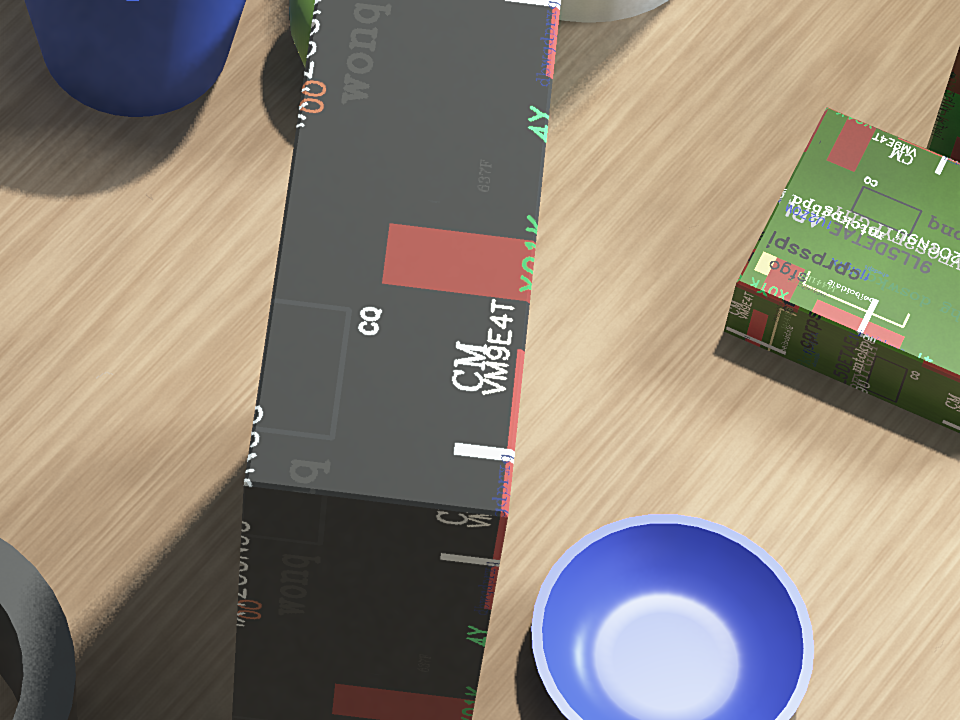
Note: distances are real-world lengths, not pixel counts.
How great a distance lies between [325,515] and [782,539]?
0.35 m

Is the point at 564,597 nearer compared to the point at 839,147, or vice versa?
the point at 564,597

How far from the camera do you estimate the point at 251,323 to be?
1.09 m

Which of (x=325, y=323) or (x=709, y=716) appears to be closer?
(x=325, y=323)

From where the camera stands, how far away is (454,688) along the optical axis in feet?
2.63

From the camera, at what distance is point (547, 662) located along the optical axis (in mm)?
1023

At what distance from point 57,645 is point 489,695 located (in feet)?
0.43

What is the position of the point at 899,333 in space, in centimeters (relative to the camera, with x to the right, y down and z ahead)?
(12.6, -0.8, 107.7)

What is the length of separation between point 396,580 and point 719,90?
0.43m

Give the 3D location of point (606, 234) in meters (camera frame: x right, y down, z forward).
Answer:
(0.039, -0.039, 1.123)

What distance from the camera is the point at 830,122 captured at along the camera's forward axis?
1.12m

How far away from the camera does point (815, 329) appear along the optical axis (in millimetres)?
1084

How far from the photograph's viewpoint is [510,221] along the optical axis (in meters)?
0.77

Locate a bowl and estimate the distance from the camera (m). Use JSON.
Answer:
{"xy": [671, 626], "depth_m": 1.048}

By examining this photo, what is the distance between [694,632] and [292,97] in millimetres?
224

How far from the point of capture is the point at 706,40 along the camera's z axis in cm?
116.6

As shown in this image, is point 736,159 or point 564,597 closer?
point 564,597

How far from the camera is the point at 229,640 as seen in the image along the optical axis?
3.406 feet
